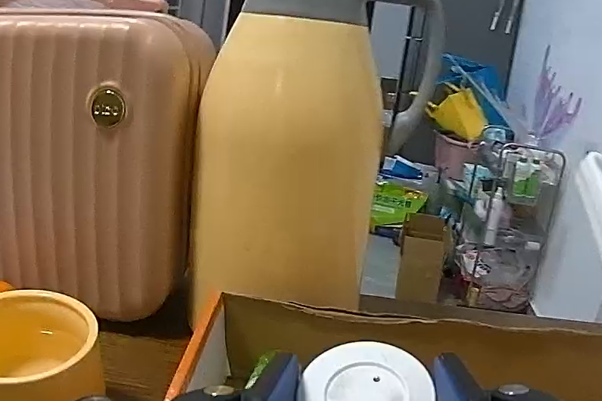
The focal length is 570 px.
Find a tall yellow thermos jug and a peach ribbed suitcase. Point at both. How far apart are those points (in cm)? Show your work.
Tall yellow thermos jug: at (292, 104), depth ≈ 36.1 cm
Peach ribbed suitcase: at (1, 165), depth ≈ 35.3 cm
Offset across the image ≈ 22.4 cm
Depth offset = 36.1 - 35.3 = 0.8 cm
Distance = sqrt(offset across the image^2 + depth offset^2) = sqrt(22.4^2 + 0.8^2) = 22.4 cm
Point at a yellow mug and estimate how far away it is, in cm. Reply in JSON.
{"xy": [19, 352], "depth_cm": 30.0}
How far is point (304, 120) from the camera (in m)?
0.365
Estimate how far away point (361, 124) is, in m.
0.389
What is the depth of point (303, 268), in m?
0.399
